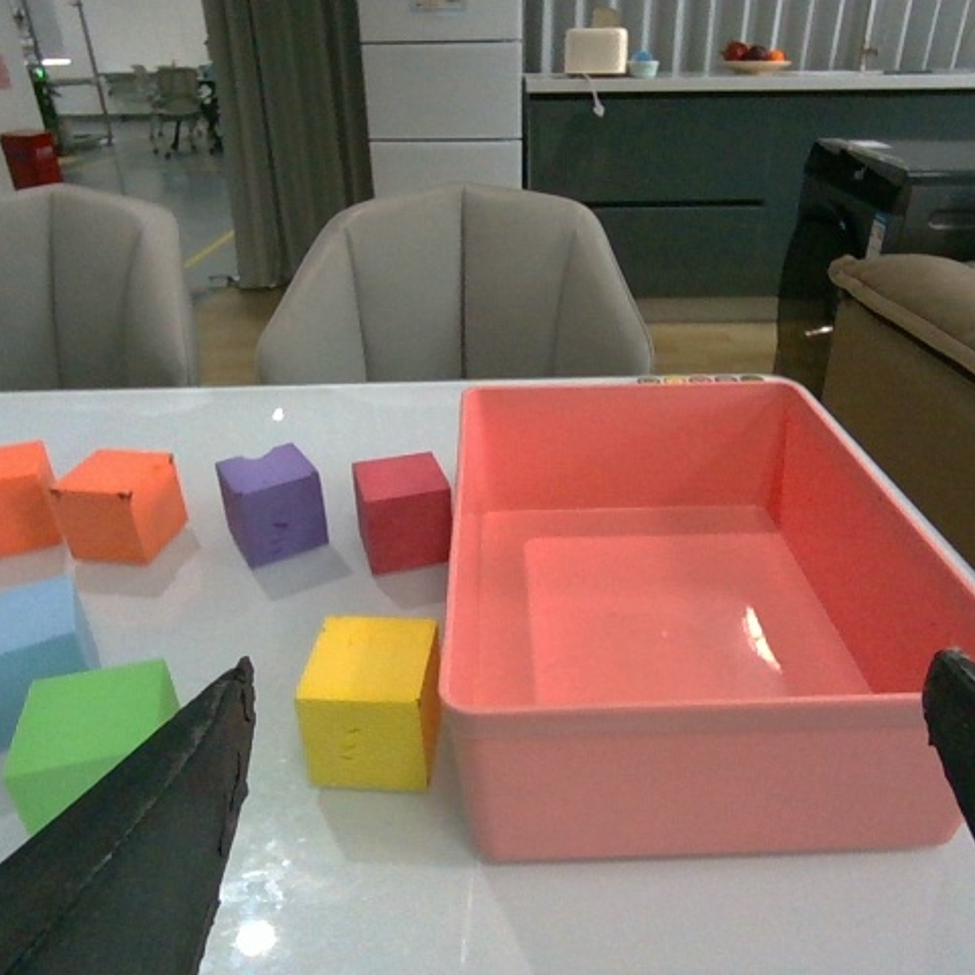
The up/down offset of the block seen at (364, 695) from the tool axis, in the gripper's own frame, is 20.0 cm down.
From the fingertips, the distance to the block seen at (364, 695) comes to 29.4 cm.
